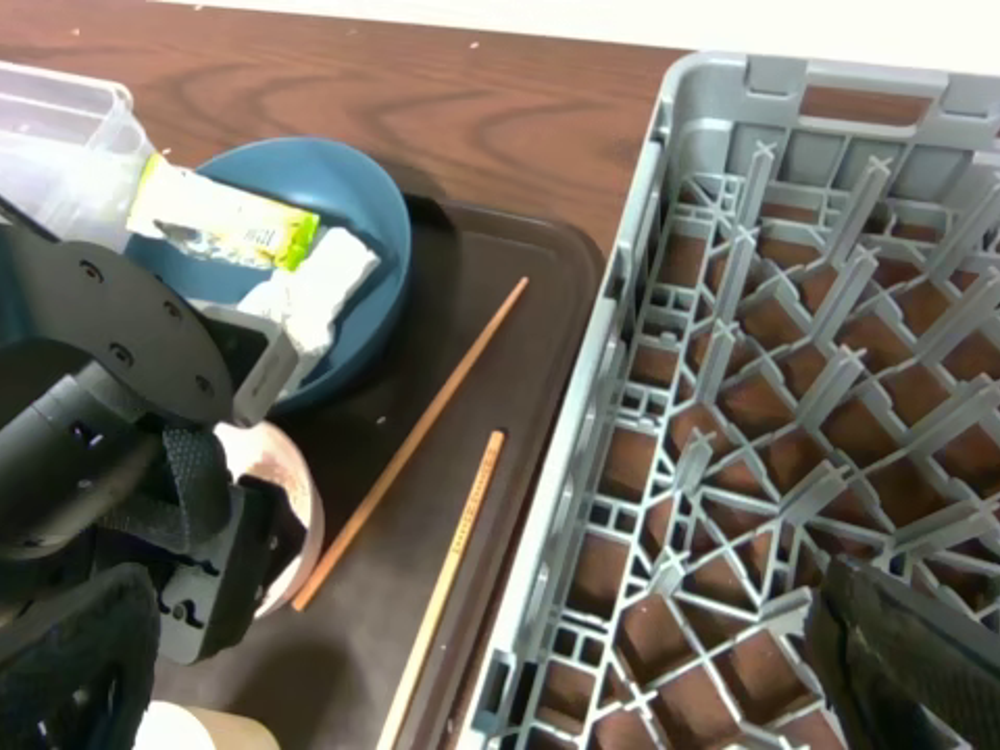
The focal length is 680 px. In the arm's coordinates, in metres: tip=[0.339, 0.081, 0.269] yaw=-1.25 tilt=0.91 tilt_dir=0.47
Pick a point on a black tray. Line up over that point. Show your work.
Black tray: pixel (305, 678)
Going straight down, the gripper lands at: (575, 684)
Gap right in the picture ~ -0.142 m
Gap up in the picture ~ 0.003 m
Picture right, in the arm's axes = (cos(yaw), sin(yaw)) = (cos(-1.25), sin(-1.25)) = (0.315, -0.949)
Picture up, in the arm's axes = (-sin(yaw), cos(yaw)) = (0.949, 0.315)
Move = gap right * picture right + gap up * picture up = -0.142 * (0.315, -0.949) + 0.003 * (0.949, 0.315) = (-0.042, 0.136) m
New position = tip + move = (0.339, 0.081) + (-0.042, 0.136) = (0.297, 0.217) m
Distance to move = sqrt((-0.042)**2 + 0.136**2) = 0.142 m
Lined up before moving (within 0.02 m)? 0.142 >= 0.02, so no
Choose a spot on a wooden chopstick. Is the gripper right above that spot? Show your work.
Wooden chopstick: pixel (369, 503)
Going straight down, the gripper lands at: (575, 684)
Gap right in the picture ~ -0.112 m
Gap up in the picture ~ 0.095 m
Picture right, in the arm's axes = (cos(yaw), sin(yaw)) = (cos(-1.25), sin(-1.25)) = (0.315, -0.949)
Picture up, in the arm's axes = (-sin(yaw), cos(yaw)) = (0.949, 0.315)
Move = gap right * picture right + gap up * picture up = -0.112 * (0.315, -0.949) + 0.095 * (0.949, 0.315) = (0.055, 0.136) m
New position = tip + move = (0.339, 0.081) + (0.055, 0.136) = (0.394, 0.217) m
Distance to move = sqrt(0.055**2 + 0.136**2) = 0.147 m
Lined up (within 0.02 m)? 0.147 >= 0.02, so no
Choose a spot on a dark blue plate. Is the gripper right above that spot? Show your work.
Dark blue plate: pixel (309, 173)
Going straight down, the gripper lands at: (575, 684)
Gap right in the picture ~ -0.161 m
Gap up in the picture ~ 0.318 m
Picture right, in the arm's axes = (cos(yaw), sin(yaw)) = (cos(-1.25), sin(-1.25)) = (0.315, -0.949)
Picture up, in the arm's axes = (-sin(yaw), cos(yaw)) = (0.949, 0.315)
Move = gap right * picture right + gap up * picture up = -0.161 * (0.315, -0.949) + 0.318 * (0.949, 0.315) = (0.251, 0.253) m
New position = tip + move = (0.339, 0.081) + (0.251, 0.253) = (0.590, 0.334) m
Distance to move = sqrt(0.251**2 + 0.253**2) = 0.356 m
Lined up (within 0.02 m)? 0.356 >= 0.02, so no
